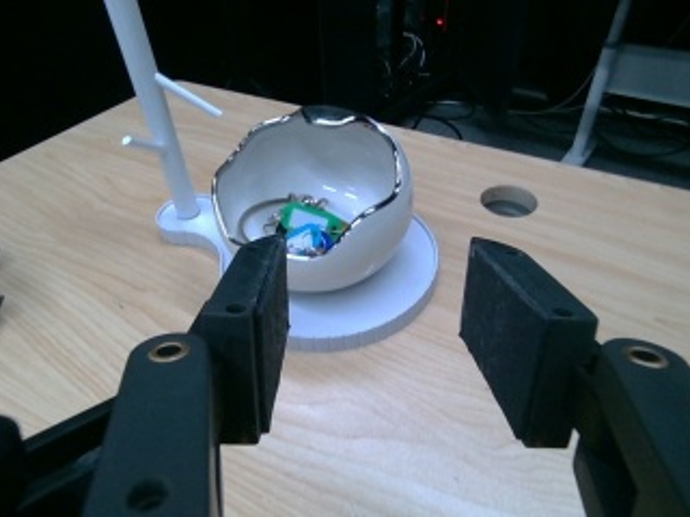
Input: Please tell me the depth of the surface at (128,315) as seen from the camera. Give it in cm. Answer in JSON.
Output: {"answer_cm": 35.2}
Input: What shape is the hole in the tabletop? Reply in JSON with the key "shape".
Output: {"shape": "round"}
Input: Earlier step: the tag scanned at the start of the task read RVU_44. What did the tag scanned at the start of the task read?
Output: It read RVU_44.
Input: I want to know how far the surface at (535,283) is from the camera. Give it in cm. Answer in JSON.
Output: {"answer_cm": 8.2}
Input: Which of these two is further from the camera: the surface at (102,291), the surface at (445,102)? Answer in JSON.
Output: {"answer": "surface at (445,102)"}
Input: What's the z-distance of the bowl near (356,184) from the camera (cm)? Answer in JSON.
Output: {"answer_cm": 36.7}
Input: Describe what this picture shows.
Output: A robot gripper's two dark fingers are in front of a white bowl with a silver edge, holding small items, on a white stand with a pegged post on a wooden table.
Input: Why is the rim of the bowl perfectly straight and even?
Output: The rim isn't straight and even; it is wavy and jagged.
